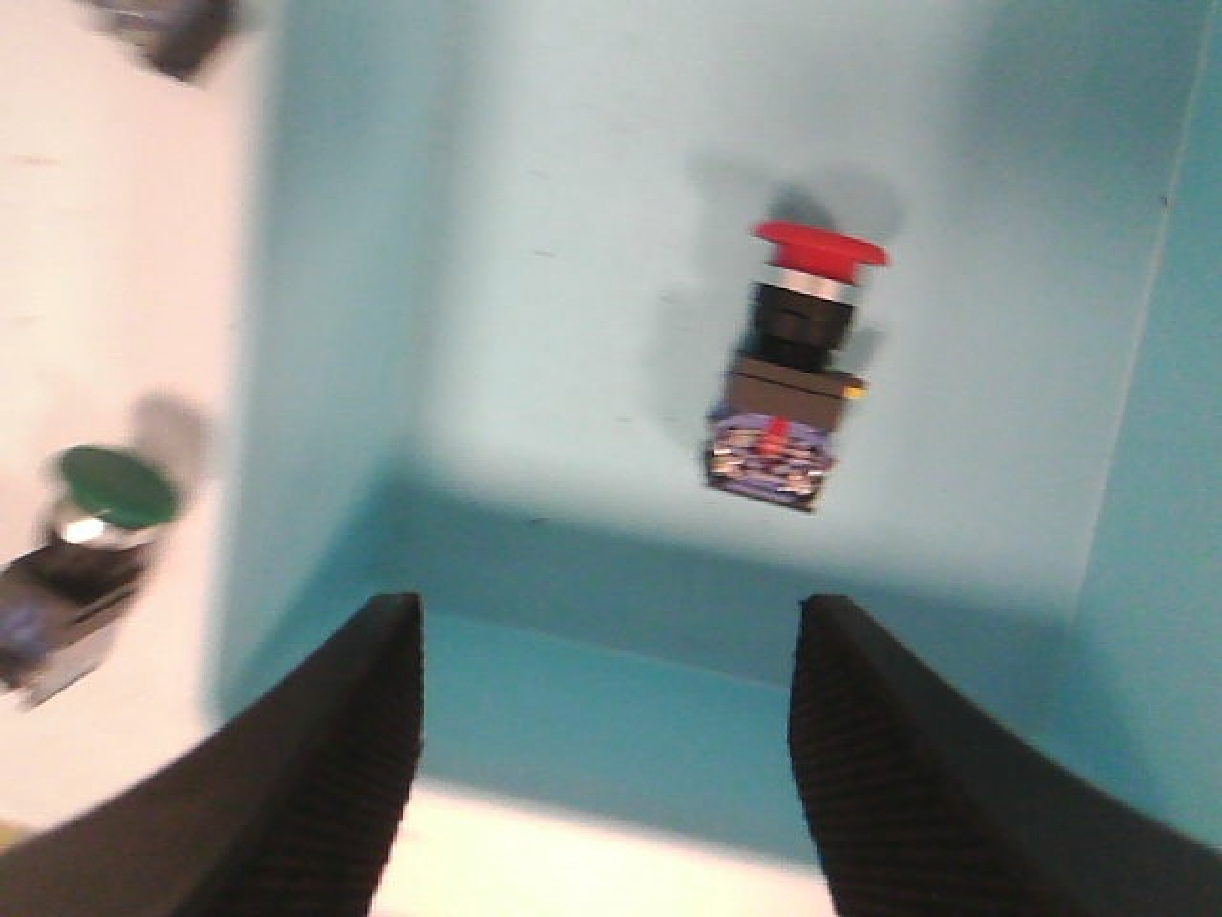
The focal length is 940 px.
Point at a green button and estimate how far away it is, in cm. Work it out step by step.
Position in the image: (117, 486)
Edge pixels: (62, 459), (175, 515)
Size in pixels = √((175 - 62)² + (515 - 459)²) = 126 px
Actual size ≈ 3.6 cm
Distance from the camera = focal length × actual size / size in pixels = 940 × 3.6 / 126 = 26.9 cm
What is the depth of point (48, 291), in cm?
30.9
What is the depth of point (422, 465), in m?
0.301
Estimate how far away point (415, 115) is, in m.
0.259
